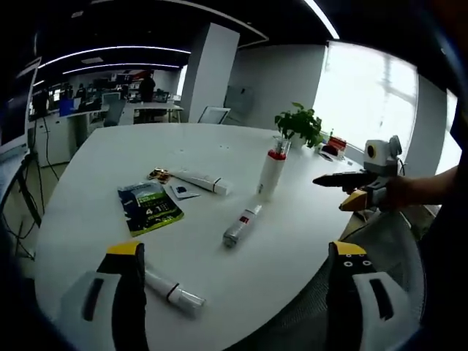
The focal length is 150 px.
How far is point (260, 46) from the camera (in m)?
2.71
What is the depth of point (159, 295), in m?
0.14
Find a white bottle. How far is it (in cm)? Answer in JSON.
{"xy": [275, 160], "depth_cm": 35.0}
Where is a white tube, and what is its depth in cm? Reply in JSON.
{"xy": [218, 186], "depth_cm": 37.6}
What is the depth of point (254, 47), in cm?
286.0
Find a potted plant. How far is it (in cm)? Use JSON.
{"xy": [300, 127], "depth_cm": 97.8}
